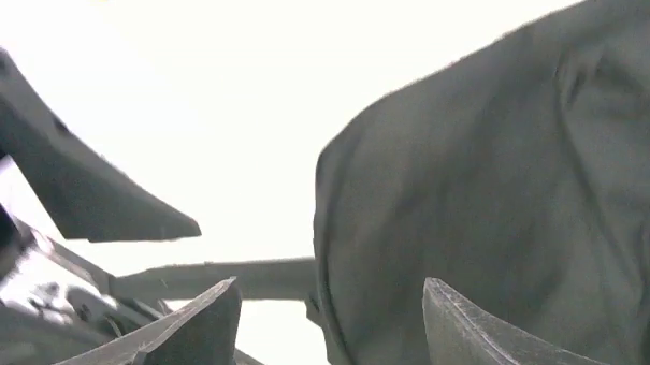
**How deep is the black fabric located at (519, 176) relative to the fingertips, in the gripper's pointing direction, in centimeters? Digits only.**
11.3

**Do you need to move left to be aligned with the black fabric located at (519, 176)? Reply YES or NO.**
NO

